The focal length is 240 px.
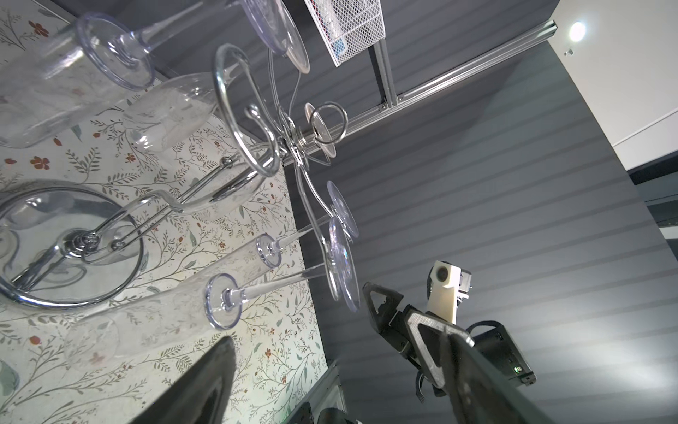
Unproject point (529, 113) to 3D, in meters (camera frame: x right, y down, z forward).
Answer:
(0.568, -0.275, 0.708)

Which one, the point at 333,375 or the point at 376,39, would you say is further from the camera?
the point at 333,375

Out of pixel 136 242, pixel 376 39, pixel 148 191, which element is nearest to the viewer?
pixel 136 242

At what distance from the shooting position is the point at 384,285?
786 mm

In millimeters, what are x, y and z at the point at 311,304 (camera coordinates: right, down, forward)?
(-92, 283, 779)

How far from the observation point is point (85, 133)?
1.131ft

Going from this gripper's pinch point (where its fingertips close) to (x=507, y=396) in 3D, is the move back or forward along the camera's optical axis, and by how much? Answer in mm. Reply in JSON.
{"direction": "back", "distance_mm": 31}

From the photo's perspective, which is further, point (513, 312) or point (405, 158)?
point (405, 158)

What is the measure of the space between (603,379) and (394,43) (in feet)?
3.101

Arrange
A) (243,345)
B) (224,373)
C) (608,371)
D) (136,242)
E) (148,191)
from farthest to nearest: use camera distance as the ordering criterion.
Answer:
1. (608,371)
2. (243,345)
3. (148,191)
4. (136,242)
5. (224,373)

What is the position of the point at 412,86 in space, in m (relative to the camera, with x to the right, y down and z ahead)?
(0.251, -0.402, 0.808)

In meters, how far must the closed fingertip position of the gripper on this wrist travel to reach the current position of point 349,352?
0.805

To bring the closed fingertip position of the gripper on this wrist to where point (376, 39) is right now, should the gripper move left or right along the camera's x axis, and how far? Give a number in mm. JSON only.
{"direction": "right", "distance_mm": 73}

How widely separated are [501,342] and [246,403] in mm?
450

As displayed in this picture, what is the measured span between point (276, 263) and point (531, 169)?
0.766 m

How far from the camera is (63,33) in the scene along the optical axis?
0.146 m

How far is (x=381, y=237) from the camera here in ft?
2.657

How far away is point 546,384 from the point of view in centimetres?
61.6

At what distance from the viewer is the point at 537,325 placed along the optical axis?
637 millimetres

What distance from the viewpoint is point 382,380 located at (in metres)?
0.753

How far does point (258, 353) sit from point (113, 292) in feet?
0.990

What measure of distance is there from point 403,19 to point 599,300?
32.18 inches

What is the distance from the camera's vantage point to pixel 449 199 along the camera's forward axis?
0.753 metres

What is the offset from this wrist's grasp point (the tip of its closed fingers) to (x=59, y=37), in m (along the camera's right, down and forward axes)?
(-0.171, -0.151, 0.052)

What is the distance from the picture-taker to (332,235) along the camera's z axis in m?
0.174

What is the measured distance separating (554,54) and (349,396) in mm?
1183

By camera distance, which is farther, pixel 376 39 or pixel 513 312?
pixel 513 312
